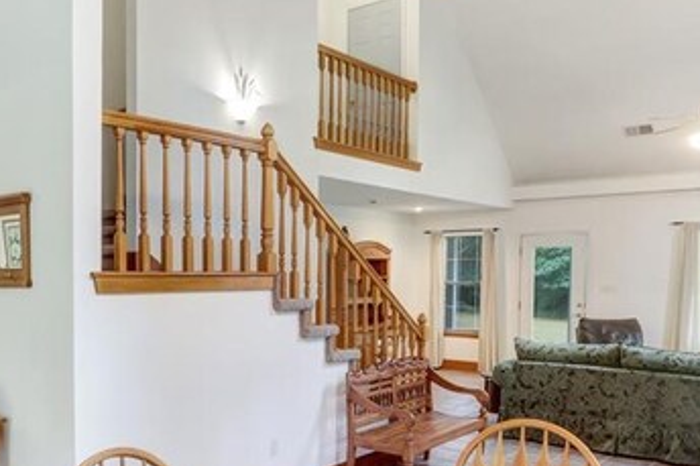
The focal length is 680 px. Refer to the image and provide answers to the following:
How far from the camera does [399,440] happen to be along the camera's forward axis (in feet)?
14.6

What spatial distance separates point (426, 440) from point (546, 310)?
592 cm

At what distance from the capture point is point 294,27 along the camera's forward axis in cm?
564

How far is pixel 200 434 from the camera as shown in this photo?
3.53 meters

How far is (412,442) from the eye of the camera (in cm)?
438

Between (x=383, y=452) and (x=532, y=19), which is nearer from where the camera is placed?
(x=383, y=452)

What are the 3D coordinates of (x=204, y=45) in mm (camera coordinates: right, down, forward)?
(-1048, -1331, 4849)

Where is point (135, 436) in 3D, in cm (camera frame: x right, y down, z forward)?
(-106, 100, 318)

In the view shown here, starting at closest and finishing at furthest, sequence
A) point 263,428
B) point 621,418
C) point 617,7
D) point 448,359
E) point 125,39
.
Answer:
point 263,428, point 125,39, point 621,418, point 617,7, point 448,359

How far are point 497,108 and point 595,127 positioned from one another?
1135 mm

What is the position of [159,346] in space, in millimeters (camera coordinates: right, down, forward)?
(-970, 581, 3338)

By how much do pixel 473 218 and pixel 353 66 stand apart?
4.20 meters

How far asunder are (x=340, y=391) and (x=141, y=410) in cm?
165

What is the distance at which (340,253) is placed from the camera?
185 inches

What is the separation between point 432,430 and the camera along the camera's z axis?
475cm

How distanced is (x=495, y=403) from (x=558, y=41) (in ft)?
13.2

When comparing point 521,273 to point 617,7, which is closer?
point 617,7

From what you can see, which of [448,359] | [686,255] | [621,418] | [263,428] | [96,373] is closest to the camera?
[96,373]

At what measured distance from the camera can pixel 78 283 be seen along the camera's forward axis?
2949mm

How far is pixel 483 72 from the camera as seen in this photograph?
8620 millimetres

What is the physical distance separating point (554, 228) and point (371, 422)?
596cm

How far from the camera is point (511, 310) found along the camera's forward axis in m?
10.1

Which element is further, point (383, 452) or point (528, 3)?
point (528, 3)
